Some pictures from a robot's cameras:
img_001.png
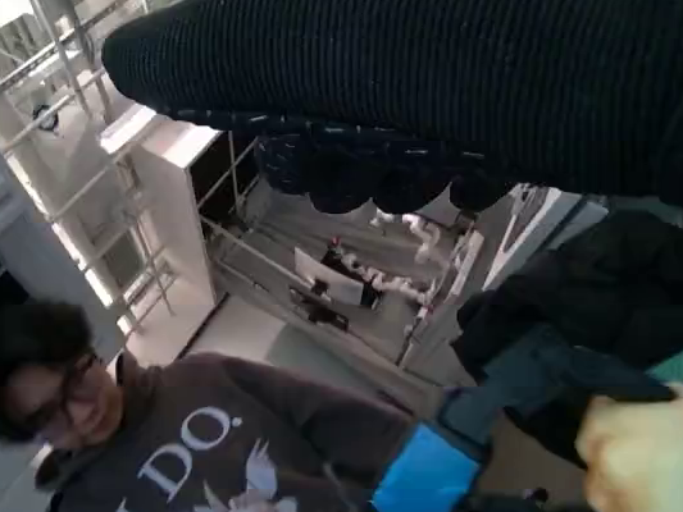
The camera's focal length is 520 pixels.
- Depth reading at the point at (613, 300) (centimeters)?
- 119 cm
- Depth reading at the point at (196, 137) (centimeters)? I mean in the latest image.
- 349 cm
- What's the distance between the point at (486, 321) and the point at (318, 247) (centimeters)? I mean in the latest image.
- 406 cm
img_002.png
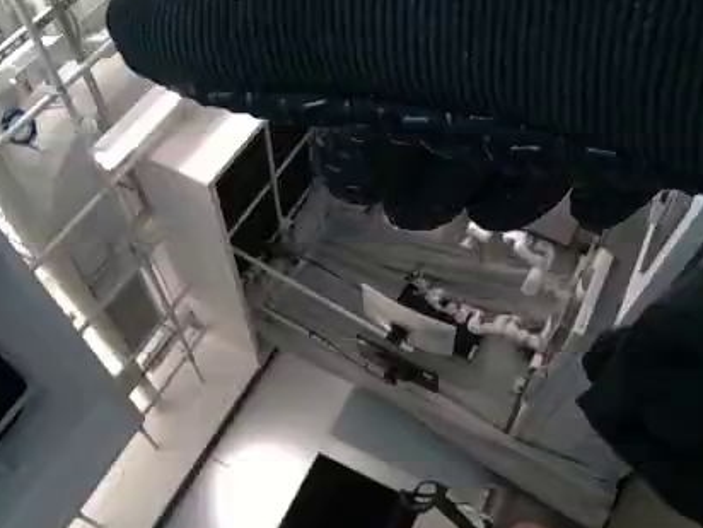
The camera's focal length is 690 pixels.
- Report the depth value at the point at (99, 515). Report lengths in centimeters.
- 475 cm
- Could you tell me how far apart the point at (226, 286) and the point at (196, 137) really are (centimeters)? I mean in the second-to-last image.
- 210 cm
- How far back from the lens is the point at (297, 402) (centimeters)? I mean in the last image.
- 512 cm
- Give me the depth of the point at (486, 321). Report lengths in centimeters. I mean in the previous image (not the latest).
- 140 cm
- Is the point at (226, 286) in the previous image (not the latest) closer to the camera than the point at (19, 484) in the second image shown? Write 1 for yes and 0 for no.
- 0
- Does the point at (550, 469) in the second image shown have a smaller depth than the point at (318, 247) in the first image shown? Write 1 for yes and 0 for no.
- 1
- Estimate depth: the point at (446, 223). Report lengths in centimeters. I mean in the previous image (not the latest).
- 465 cm
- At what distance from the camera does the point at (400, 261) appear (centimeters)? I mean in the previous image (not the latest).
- 507 cm
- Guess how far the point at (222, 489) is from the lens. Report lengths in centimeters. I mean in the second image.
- 483 cm
